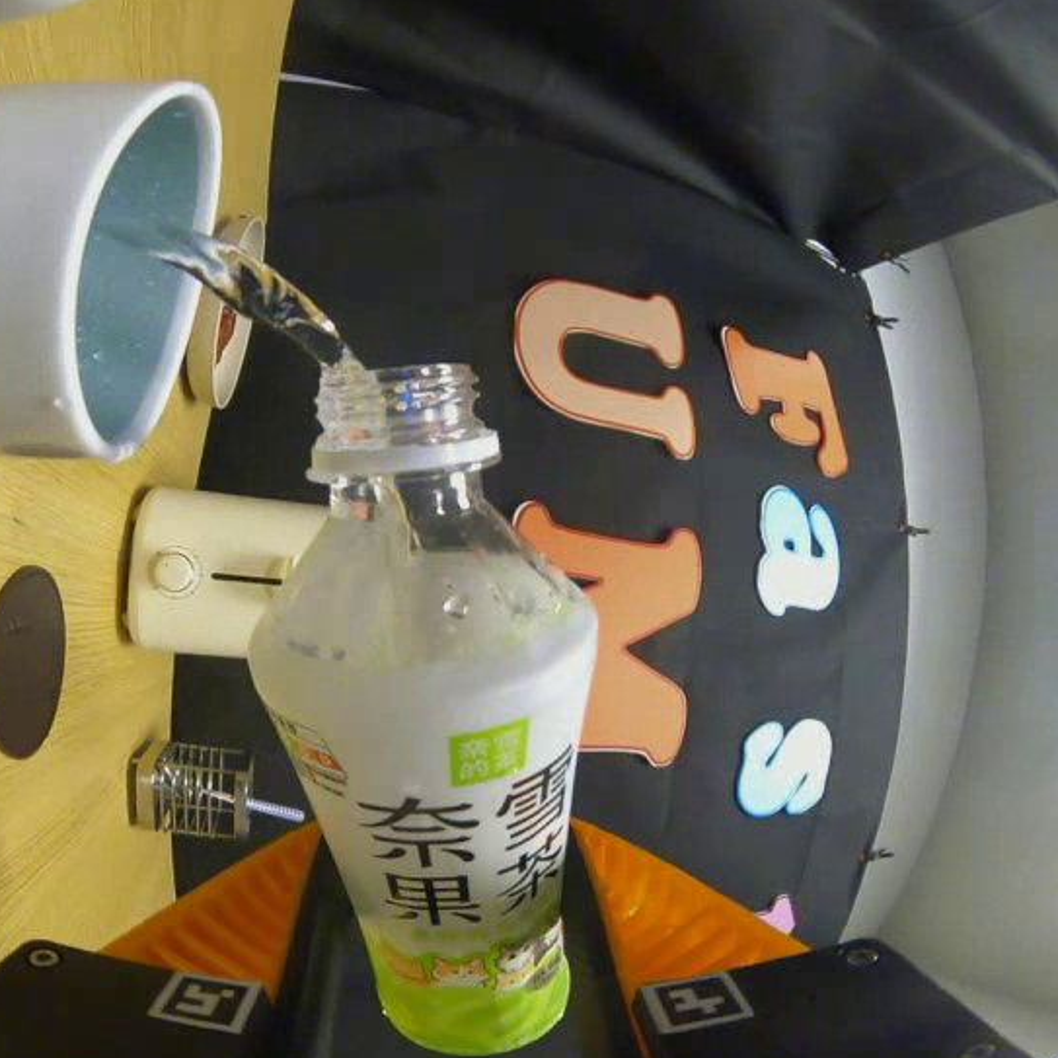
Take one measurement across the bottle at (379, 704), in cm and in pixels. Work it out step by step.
Physical span ≈ 4.8 cm
Edges: (260, 696), (582, 720)
Span in pixels = √((582 - 260)² + (720 - 696)²) = 323 px
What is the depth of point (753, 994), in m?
0.061
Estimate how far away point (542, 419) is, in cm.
85.3
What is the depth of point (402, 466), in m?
0.087
